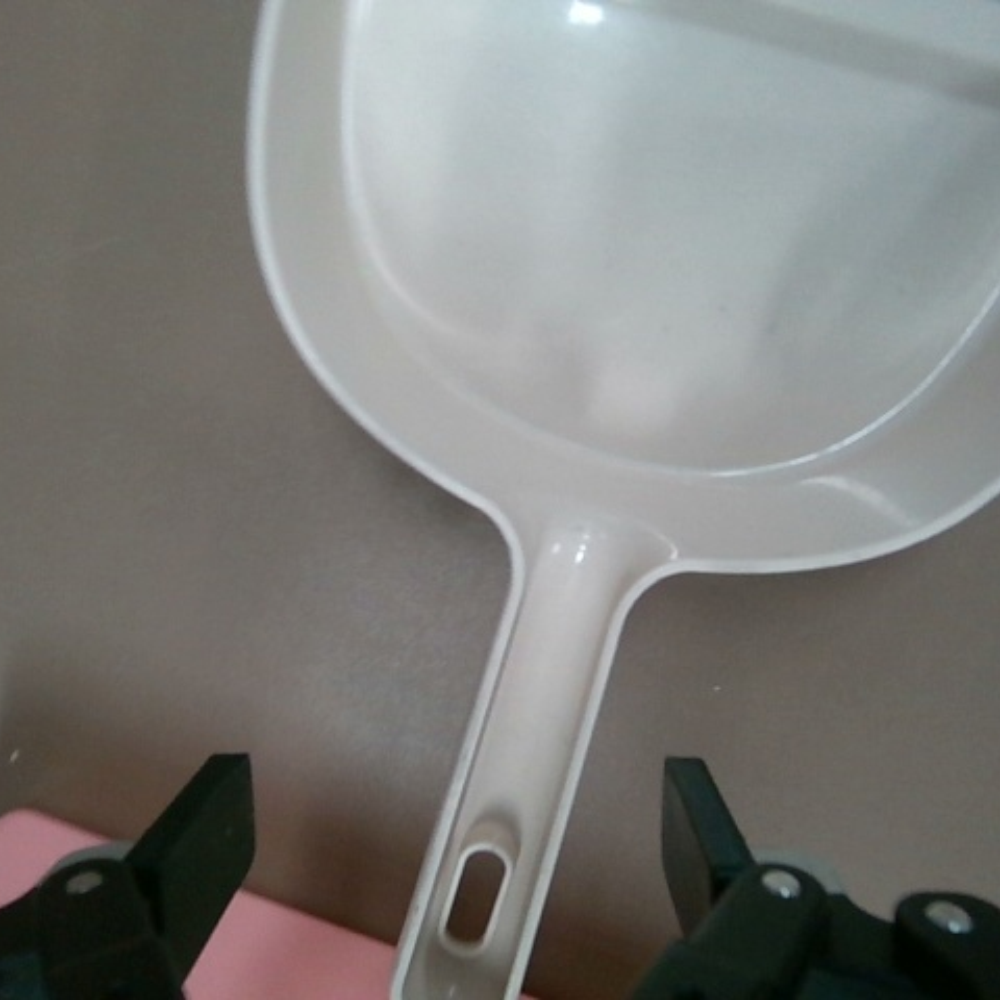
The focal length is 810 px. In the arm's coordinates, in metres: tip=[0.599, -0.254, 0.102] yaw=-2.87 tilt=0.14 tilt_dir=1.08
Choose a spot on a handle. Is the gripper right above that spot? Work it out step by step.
Handle: pixel (563, 665)
Spot straight below the gripper: (482, 718)
Gap right in the image ≈ 0.021 m
Gap up in the image ≈ 0.014 m
Image right, in the arm's axes = (cos(yaw), sin(yaw)) = (cos(-2.87), sin(-2.87)) = (-0.963, -0.268)
Image up, in the arm's axes = (-sin(yaw), cos(yaw)) = (0.268, -0.963)
Move = gap right * image right + gap up * image up = 0.021 * (-0.963, -0.268) + 0.014 * (0.268, -0.963) = (-0.016, -0.019) m
New position = tip + move = (0.599, -0.254) + (-0.016, -0.019) = (0.583, -0.273) m
Distance to move = sqrt((-0.016)^2 + (-0.019)^2) = 0.025 m
Lined up (within 0.02 m)? 0.025 >= 0.02, so no
